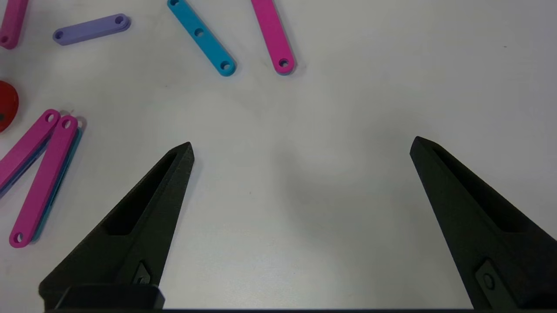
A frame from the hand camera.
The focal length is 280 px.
In this picture, how far from the camera is pixel 116,254?
A. 13.9 cm
B. 9.9 cm
C. 7.1 cm
D. 19.5 cm
C. 7.1 cm
Give the depth of pixel 379,32 relative to the camera.
A. 56.4 cm
B. 13.1 cm
C. 27.2 cm
D. 117.1 cm
C. 27.2 cm
What's the z-distance of pixel 402,205 from the camera?
A. 15.9 cm
B. 10.8 cm
C. 23.3 cm
D. 7.3 cm
C. 23.3 cm
